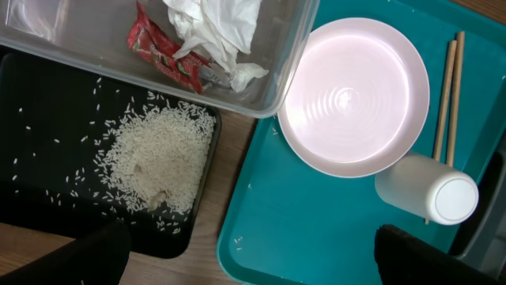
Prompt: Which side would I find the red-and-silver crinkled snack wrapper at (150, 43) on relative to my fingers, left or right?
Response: Left

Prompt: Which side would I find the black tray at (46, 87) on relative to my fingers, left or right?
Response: Left

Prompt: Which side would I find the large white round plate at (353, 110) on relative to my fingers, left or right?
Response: Right

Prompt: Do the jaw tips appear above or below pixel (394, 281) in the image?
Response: Above

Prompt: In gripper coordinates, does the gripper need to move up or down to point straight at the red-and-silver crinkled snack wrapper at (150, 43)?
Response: Up

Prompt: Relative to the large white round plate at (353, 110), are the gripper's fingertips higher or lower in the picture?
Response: Lower

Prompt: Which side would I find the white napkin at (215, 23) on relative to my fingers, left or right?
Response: Left

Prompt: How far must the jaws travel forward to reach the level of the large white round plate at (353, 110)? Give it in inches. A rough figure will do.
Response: 9 inches

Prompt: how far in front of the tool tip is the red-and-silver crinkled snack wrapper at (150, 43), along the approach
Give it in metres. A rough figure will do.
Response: 0.19 metres

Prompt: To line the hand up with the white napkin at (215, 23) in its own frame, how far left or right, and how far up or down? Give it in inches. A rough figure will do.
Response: 1 inch left, 3 inches up

